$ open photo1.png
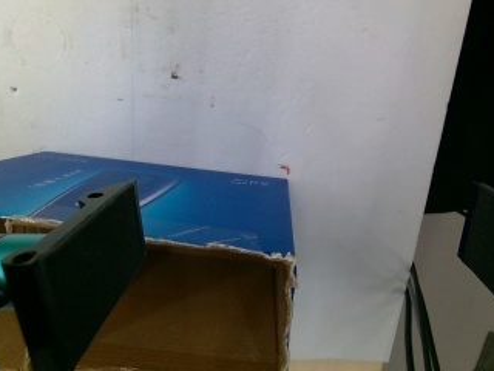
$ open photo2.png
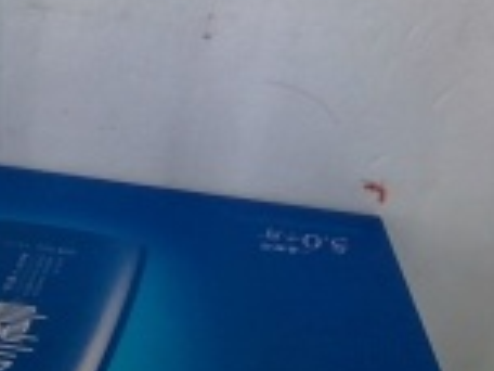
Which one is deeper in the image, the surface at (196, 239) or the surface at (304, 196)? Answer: the surface at (304, 196)
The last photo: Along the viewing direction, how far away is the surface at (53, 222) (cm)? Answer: Somewhere near 24.4 centimetres.
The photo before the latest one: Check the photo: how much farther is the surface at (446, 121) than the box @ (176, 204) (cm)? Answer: 14.2 centimetres.
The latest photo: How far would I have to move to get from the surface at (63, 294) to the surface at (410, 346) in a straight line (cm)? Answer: The distance is about 10.4 centimetres.
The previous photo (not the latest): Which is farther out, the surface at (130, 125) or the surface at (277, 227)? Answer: The farther one is the surface at (130, 125).
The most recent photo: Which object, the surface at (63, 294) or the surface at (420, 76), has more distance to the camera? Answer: That would be the surface at (420, 76).
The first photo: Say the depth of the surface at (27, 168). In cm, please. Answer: Its depth is about 28.2 centimetres.
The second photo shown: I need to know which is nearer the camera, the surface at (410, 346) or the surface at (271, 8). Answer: Looks like the surface at (410, 346).
